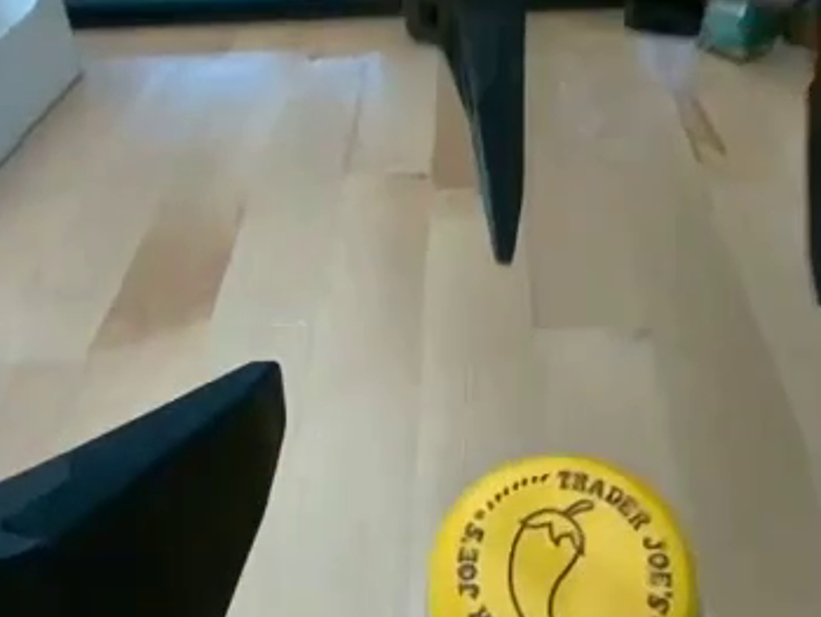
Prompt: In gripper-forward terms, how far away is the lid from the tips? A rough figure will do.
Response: 10 millimeters.

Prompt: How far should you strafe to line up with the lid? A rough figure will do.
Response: 4 millimeters right.

